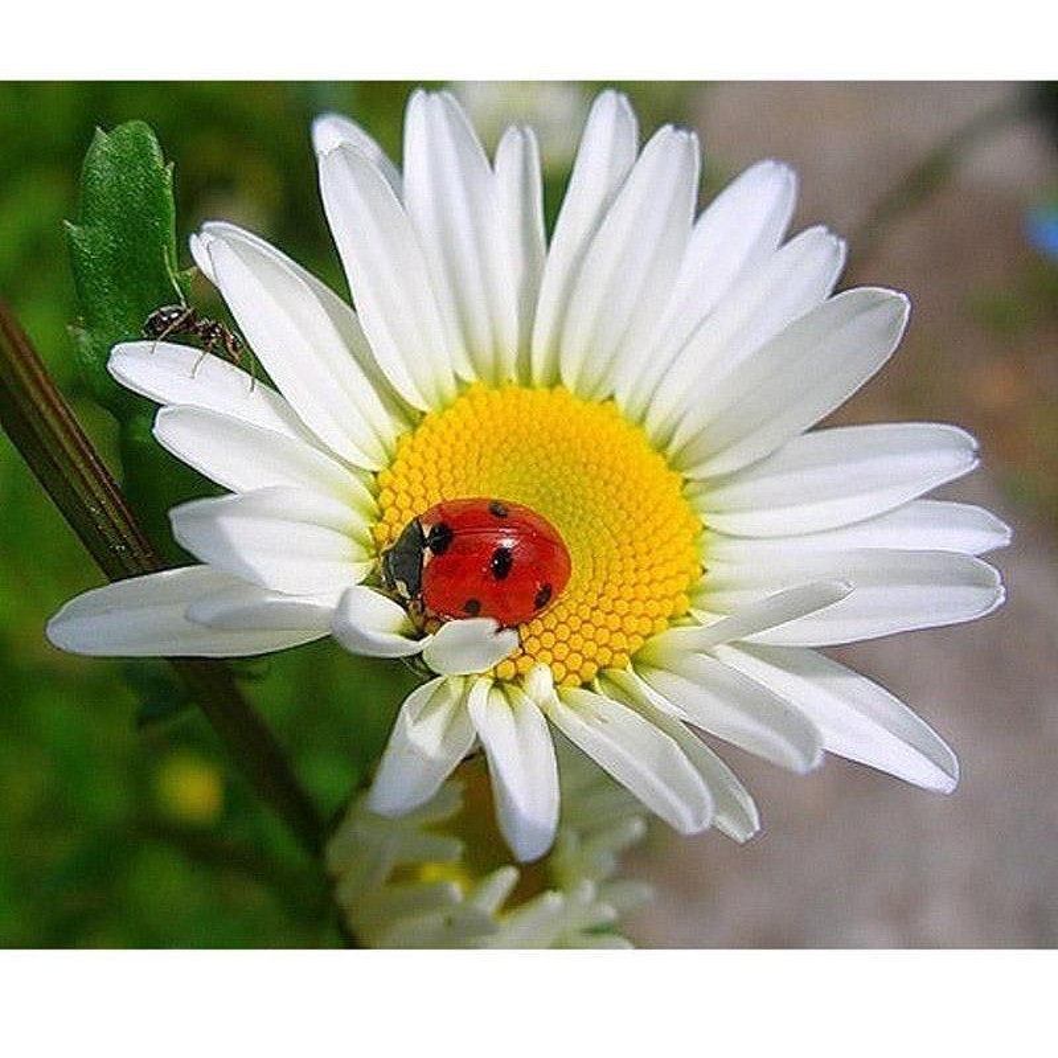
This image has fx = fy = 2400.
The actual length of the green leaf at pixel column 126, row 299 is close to 1.8 centimetres.
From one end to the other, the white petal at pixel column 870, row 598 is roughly 1.3 centimetres.
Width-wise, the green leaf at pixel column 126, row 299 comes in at 0.4 centimetres.
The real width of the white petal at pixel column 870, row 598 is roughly 0.4 centimetres.
